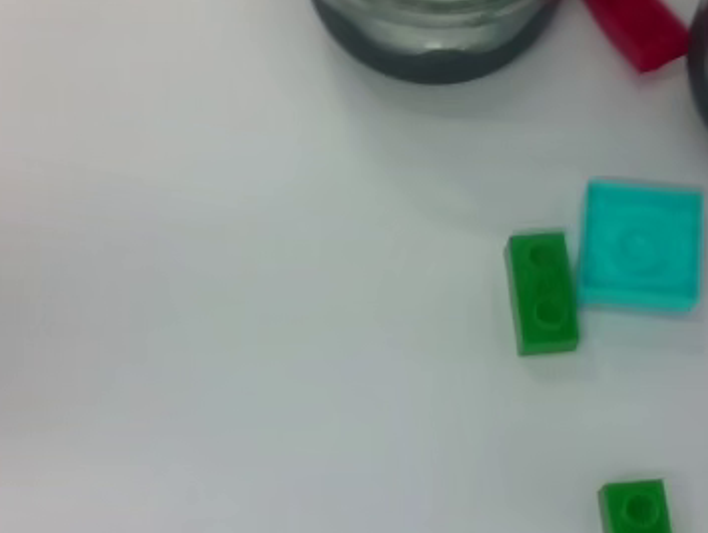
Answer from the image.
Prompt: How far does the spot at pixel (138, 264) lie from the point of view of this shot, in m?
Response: about 0.346 meters

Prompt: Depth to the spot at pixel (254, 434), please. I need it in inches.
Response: about 12.9 inches

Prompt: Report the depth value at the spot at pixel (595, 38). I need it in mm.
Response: about 368 millimeters

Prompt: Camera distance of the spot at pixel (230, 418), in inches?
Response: about 13.0 inches

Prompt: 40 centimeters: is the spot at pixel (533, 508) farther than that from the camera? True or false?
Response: false

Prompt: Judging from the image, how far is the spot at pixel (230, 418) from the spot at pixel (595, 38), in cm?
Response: about 15.8 centimeters

